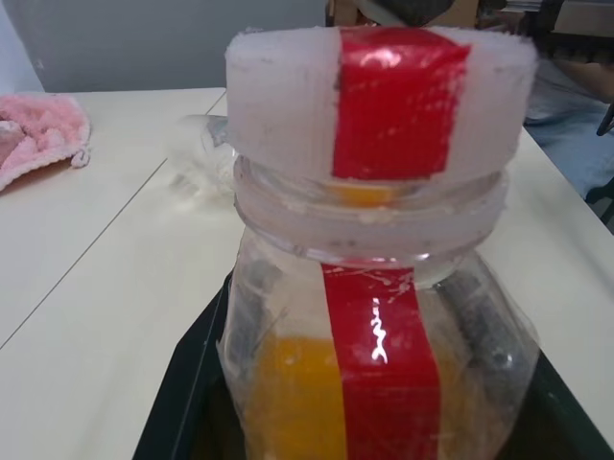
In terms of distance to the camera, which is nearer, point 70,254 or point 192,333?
point 192,333

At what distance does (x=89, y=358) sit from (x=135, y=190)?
198mm

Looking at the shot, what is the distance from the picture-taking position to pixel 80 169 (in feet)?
1.378

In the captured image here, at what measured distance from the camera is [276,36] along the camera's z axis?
0.215ft

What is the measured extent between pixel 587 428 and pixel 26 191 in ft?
1.565

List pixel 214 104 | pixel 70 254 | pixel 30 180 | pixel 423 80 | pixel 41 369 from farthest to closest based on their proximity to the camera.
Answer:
pixel 214 104
pixel 30 180
pixel 70 254
pixel 41 369
pixel 423 80

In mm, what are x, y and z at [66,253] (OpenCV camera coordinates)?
(-194, 18, 296)

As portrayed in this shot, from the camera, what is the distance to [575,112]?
0.941 metres

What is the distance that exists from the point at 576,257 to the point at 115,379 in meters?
0.298

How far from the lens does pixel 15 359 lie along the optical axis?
21.6cm

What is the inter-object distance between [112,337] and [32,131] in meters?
0.347

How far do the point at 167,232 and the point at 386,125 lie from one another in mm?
279

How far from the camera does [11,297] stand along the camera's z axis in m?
0.259

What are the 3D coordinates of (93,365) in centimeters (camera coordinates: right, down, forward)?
(-12.2, 7.6, 21.0)

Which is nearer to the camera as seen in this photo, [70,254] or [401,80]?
[401,80]

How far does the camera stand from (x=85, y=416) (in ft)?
0.609

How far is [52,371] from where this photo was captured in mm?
208

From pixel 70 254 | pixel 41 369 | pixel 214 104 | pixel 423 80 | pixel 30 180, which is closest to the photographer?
pixel 423 80

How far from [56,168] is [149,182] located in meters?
0.142

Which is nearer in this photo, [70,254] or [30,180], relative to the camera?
[70,254]

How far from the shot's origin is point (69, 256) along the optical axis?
0.292 meters

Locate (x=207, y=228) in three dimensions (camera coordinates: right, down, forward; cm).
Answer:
(-8.3, -0.2, 30.7)

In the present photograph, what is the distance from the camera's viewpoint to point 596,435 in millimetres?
58
